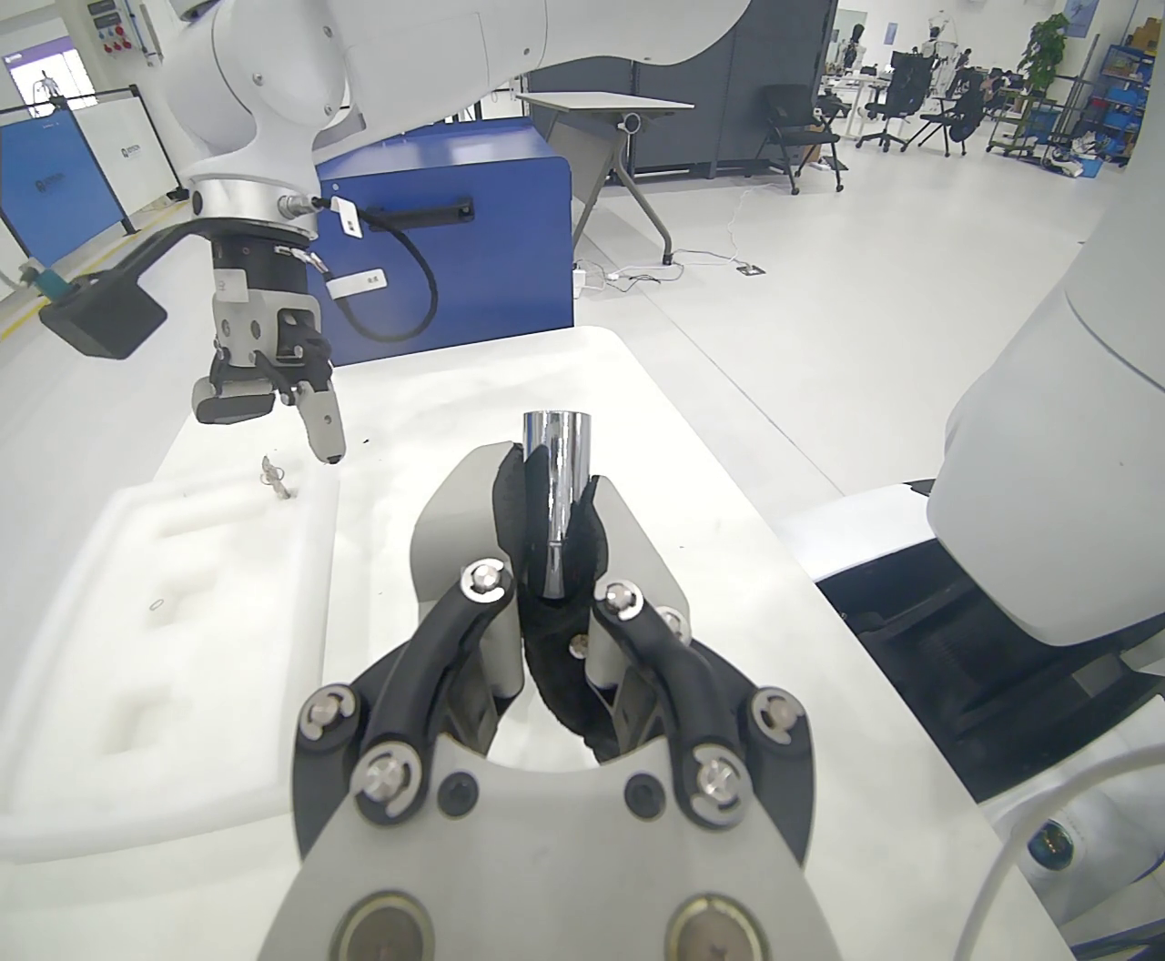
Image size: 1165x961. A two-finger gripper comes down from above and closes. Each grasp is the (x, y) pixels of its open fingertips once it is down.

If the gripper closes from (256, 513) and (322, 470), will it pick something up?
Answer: No

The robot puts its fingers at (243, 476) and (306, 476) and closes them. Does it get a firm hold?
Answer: Yes

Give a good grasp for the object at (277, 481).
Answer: [[244, 470], [304, 490]]

